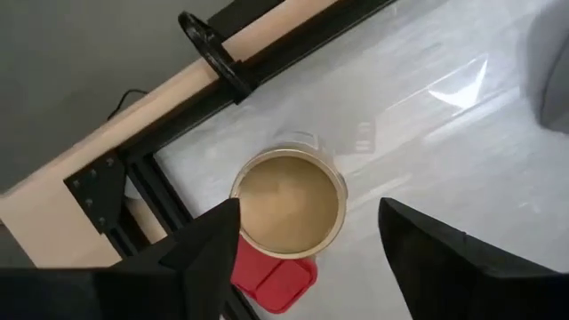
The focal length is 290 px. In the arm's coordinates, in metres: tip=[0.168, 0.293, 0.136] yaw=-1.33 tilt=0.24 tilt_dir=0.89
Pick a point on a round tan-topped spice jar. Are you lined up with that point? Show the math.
Round tan-topped spice jar: pixel (289, 206)
Going straight down, the gripper lands at: (317, 189)
Gap right in the picture ~ -0.014 m
Gap up in the picture ~ -0.010 m
Picture right, in the arm's axes = (cos(yaw), sin(yaw)) = (cos(-1.33), sin(-1.33)) = (0.238, -0.971)
Picture up, in the arm's axes = (-sin(yaw), cos(yaw)) = (0.971, 0.238)
Move = gap right * picture right + gap up * picture up = -0.014 * (0.238, -0.971) + (-0.010) * (0.971, 0.238) = (-0.013, 0.011) m
Goal = tip + move = (0.168, 0.293) + (-0.013, 0.011) = (0.155, 0.304) m
Length of the move = sqrt((-0.013)**2 + 0.011**2) = 0.017 m
Lined up (within 0.02 m)? 0.017 < 0.02, so yes
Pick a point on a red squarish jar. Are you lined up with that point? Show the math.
Red squarish jar: pixel (273, 272)
Going straight down, the gripper lands at: (317, 189)
Gap right in the picture ~ -0.029 m
Gap up in the picture ~ -0.065 m
Picture right, in the arm's axes = (cos(yaw), sin(yaw)) = (cos(-1.33), sin(-1.33)) = (0.238, -0.971)
Picture up, in the arm's axes = (-sin(yaw), cos(yaw)) = (0.971, 0.238)
Move = gap right * picture right + gap up * picture up = -0.029 * (0.238, -0.971) + (-0.065) * (0.971, 0.238) = (-0.070, 0.013) m
Goal = tip + move = (0.168, 0.293) + (-0.070, 0.013) = (0.098, 0.306) m
Length of the move = sqrt((-0.070)**2 + 0.013**2) = 0.071 m
Lined up (within 0.02 m)? 0.071 >= 0.02, so no
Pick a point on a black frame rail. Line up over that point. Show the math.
Black frame rail: pixel (188, 112)
Going straight down, the gripper lands at: (317, 189)
Gap right in the picture ~ -0.114 m
Gap up in the picture ~ 0.040 m
Picture right, in the arm's axes = (cos(yaw), sin(yaw)) = (cos(-1.33), sin(-1.33)) = (0.238, -0.971)
Picture up, in the arm's axes = (-sin(yaw), cos(yaw)) = (0.971, 0.238)
Move = gap right * picture right + gap up * picture up = -0.114 * (0.238, -0.971) + 0.040 * (0.971, 0.238) = (0.012, 0.120) m
Goal = tip + move = (0.168, 0.293) + (0.012, 0.120) = (0.180, 0.413) m
Length of the move = sqrt(0.012**2 + 0.120**2) = 0.121 m
Lined up before moving (within 0.02 m)? 0.121 >= 0.02, so no
